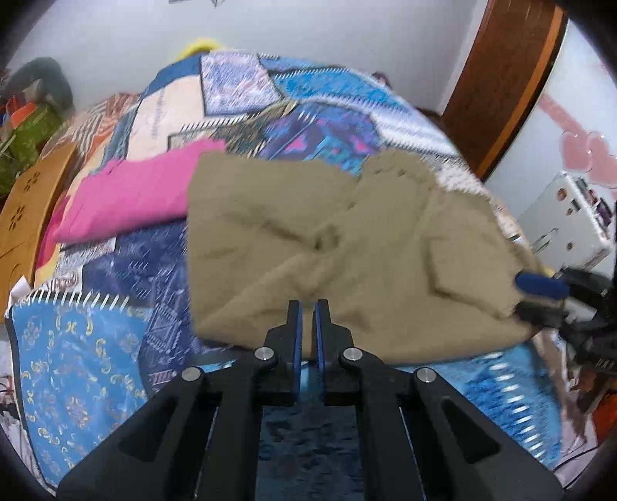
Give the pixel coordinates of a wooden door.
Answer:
(509, 85)

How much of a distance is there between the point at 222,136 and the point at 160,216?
0.219 m

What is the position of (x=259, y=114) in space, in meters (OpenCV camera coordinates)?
(-0.092, -0.249, 0.381)

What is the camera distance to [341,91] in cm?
41.3

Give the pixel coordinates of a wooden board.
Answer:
(23, 216)

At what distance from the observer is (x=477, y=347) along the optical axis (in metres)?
0.108

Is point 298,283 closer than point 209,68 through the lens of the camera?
Yes

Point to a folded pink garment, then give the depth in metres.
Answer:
[135, 193], 0.220 metres

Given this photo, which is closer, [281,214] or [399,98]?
[281,214]

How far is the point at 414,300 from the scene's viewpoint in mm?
124

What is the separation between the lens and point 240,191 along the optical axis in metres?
0.168

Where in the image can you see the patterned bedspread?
(96, 366)

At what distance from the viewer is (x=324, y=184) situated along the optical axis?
17.5 cm

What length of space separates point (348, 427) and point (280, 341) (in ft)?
0.206

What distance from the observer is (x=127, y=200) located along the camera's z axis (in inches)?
8.29

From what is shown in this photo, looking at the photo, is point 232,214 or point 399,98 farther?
point 399,98

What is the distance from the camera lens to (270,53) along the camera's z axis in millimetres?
1073

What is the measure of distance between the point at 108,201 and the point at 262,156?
198 mm

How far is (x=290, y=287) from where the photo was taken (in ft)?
0.418

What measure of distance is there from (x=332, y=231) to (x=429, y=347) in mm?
89

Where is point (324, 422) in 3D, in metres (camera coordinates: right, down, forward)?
(0.008, 0.089, 0.098)
